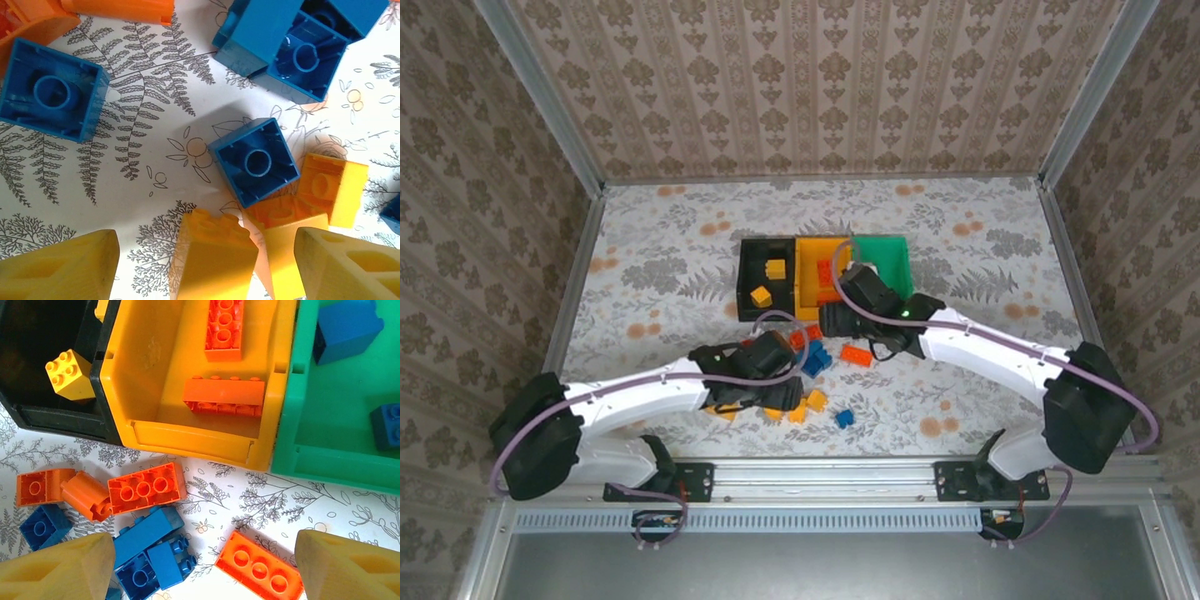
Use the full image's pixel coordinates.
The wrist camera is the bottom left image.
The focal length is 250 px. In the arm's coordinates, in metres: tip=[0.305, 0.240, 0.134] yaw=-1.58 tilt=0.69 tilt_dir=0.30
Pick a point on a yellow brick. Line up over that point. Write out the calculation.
Yellow brick: pixel (69, 375)
Spot straight below the gripper: (238, 520)
Error right in the picture ≈ -0.140 m
Error up in the picture ≈ 0.130 m
Picture right, in the arm's axes = (cos(yaw), sin(yaw)) = (cos(-1.58), sin(-1.58)) = (-0.009, -1.000)
Picture up, in the arm's axes = (-sin(yaw), cos(yaw)) = (1.000, -0.009)
Move = error right * picture right + error up * picture up = -0.140 * (-0.009, -1.000) + 0.130 * (1.000, -0.009) = (0.131, 0.139) m
New position = tip + move = (0.305, 0.240) + (0.131, 0.139) = (0.436, 0.379) m
Length of the move = sqrt(0.131^2 + 0.139^2) = 0.191 m
Lined up before the move (within 0.02 m)? 0.191 >= 0.02, so no
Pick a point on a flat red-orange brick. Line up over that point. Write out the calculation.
Flat red-orange brick: pixel (259, 569)
Spot straight below the gripper: (238, 520)
Error right in the picture ≈ 0.015 m
Error up in the picture ≈ -0.036 m
Picture right, in the arm's axes = (cos(yaw), sin(yaw)) = (cos(-1.58), sin(-1.58)) = (-0.009, -1.000)
Picture up, in the arm's axes = (-sin(yaw), cos(yaw)) = (1.000, -0.009)
Move = error right * picture right + error up * picture up = 0.015 * (-0.009, -1.000) + (-0.036) * (1.000, -0.009) = (-0.036, -0.015) m
New position = tip + move = (0.305, 0.240) + (-0.036, -0.015) = (0.269, 0.225) m
Length of the move = sqrt((-0.036)^2 + (-0.015)^2) = 0.039 m
Lined up before the move (within 0.02 m)? 0.039 >= 0.02, so no
